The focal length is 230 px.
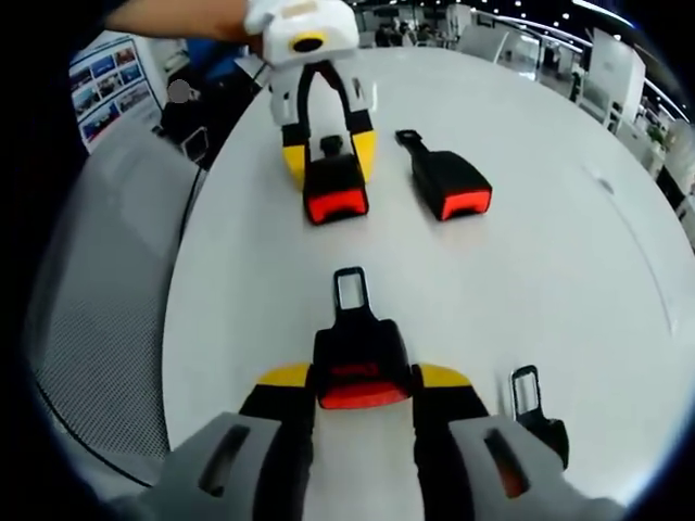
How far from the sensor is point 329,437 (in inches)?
4.26

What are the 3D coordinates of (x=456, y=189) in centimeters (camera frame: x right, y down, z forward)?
(7.4, -5.7, 15.1)

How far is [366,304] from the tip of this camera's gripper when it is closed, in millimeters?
42

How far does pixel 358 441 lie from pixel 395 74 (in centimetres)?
72.3

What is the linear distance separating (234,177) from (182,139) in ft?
5.643

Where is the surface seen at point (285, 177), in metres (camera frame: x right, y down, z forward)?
(-0.082, -0.101, 0.239)

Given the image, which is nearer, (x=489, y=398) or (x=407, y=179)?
(x=489, y=398)

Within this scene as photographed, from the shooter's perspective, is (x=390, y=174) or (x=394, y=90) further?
(x=394, y=90)

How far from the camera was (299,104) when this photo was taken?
0.169 metres

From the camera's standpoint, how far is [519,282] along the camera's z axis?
13.8 centimetres

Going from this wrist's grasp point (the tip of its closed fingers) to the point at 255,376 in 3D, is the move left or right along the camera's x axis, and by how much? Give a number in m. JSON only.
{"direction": "left", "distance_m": 0.073}

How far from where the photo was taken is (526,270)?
0.465 ft

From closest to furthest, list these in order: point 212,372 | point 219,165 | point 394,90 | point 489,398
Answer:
point 489,398 → point 212,372 → point 219,165 → point 394,90

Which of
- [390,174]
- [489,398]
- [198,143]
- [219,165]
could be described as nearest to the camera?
[489,398]

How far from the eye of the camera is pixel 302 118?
0.177 meters

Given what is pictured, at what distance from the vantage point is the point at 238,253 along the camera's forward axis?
191mm

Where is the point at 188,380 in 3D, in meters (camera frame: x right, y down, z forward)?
(-0.139, 0.094, 0.134)

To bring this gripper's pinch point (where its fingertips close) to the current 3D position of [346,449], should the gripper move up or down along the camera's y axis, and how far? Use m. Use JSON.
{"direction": "down", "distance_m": 0.046}

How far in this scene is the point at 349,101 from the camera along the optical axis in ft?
0.541

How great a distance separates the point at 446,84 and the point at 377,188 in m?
0.448

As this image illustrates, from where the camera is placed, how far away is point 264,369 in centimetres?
13.5

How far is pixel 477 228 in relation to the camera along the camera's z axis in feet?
0.548

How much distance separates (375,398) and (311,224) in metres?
0.147

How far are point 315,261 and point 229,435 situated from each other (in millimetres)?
138

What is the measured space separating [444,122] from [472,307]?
0.903 feet

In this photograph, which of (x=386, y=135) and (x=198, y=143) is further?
(x=198, y=143)

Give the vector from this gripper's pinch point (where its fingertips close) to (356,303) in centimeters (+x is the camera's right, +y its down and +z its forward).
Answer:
(-0.4, -3.7, 2.5)
